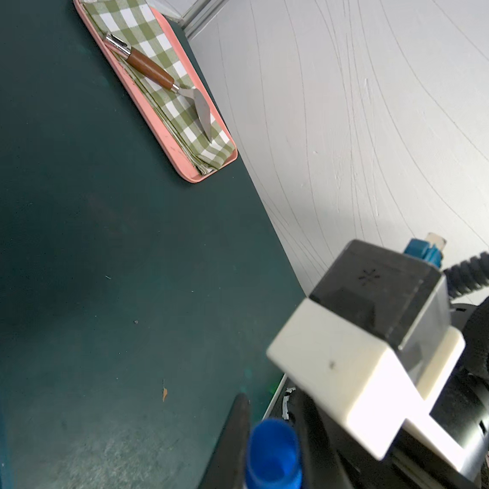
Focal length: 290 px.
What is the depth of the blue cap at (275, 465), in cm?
6.9
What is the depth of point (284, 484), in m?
0.07
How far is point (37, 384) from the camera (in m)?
0.25
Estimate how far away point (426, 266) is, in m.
0.07
